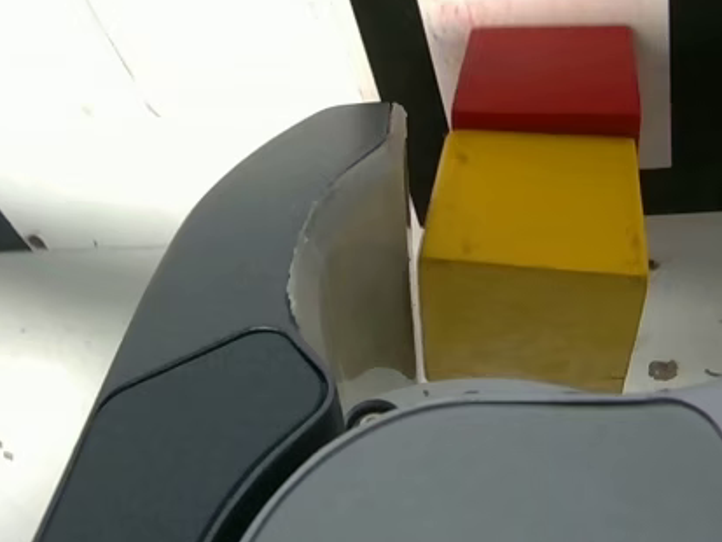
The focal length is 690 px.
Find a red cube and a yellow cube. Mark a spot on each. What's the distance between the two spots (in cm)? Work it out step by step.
Red cube: pixel (528, 77), depth ≈ 15.9 cm
Yellow cube: pixel (532, 268), depth ≈ 12.1 cm
Offset across the image ≈ 4.0 cm
Depth offset = 15.9 − 12.1 = 3.8 cm
Distance = √(offset across the image² + depth offset²) = √(4.0² + 3.8²) = 5.5 cm
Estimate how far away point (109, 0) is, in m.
0.20
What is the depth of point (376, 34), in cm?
18.8
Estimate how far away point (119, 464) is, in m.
0.06
